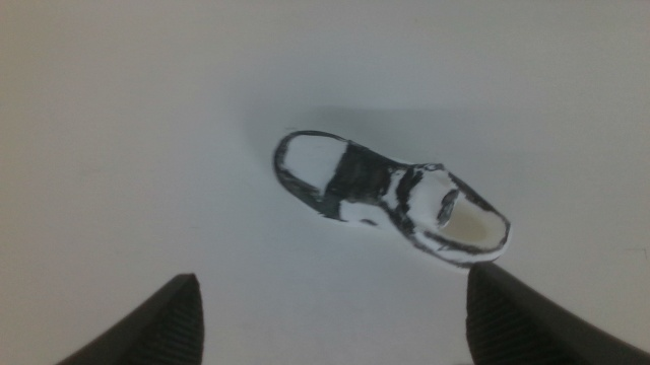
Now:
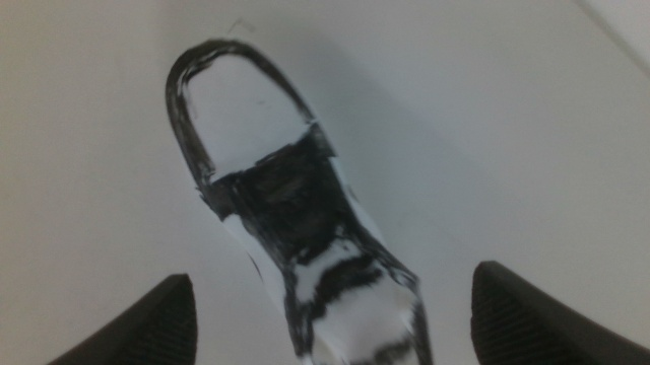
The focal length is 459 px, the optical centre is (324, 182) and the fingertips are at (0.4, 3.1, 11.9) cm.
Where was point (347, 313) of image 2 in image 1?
[418, 198]
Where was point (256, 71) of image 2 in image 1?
[308, 136]
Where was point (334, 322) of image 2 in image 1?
[415, 207]
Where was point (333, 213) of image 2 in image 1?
[382, 165]
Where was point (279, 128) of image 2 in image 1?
[334, 151]
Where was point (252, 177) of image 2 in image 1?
[337, 178]
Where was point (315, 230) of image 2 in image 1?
[380, 178]
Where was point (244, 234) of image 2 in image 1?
[352, 207]
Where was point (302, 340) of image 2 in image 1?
[406, 224]
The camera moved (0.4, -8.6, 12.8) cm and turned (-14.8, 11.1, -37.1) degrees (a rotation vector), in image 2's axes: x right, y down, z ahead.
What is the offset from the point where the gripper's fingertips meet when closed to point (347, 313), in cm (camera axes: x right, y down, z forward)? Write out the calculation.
Match in image 1: (418, 198)
Lens distortion: small
Corrected for the turn = (418, 198) rotated by (14.8, -11.1, 37.1) degrees = (343, 112)
Parallax in y = 112 - 313 = -201 px
Pixels from centre = 112 - 182 = -70 px
Depth = (focal length × move down - pixels from centre × move ahead) / parallax = (459 × (-8.6) - (-70) × 12.8) / (-201) = (-3947.4 - (-896)) / (-201) = -3051.4 / (-201) = 15.2 cm
Right of the camera = (x - centre x) × depth / focal length = (347 - 324) × 15.2 / 459 = 0.8 cm
Down from the camera = (y - centre y) × depth / focal length = (313 - 182) × 15.2 / 459 = 4.3 cm
Offset = (right, down, depth) - fingertips = (0.8, 4.3, 15.2) - (0.4, 3.1, 11.9) = (0.4, 1.2, 3.3) cm
Would the fingertips close on that exact spot? no
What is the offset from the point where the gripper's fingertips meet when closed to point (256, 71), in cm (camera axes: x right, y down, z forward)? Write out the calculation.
Match in image 1: (308, 136)
Lens distortion: small
Corrected for the turn = (308, 136) rotated by (14.8, -11.1, 37.1) degrees = (293, -13)
Parallax in y = -13 - 71 = -84 px
Pixels from centre = -13 - 182 = -195 px
Depth = (focal length × move down - pixels from centre × move ahead) / parallax = (459 × (-8.6) - (-195) × 12.8) / (-84) = (-3947.4 - (-2496)) / (-84) = -1451.4 / (-84) = 17.3 cm
Right of the camera = (x - centre x) × depth / focal length = (256 - 324) × 17.3 / 459 = -2.6 cm
Down from the camera = (y - centre y) × depth / focal length = (71 - 182) × 17.3 / 459 = -4.2 cm
Offset = (right, down, depth) - fingertips = (-2.6, -4.2, 17.3) - (0.4, 3.1, 11.9) = (-3.0, -7.3, 5.4) cm
Would the fingertips close on that exact spot? no
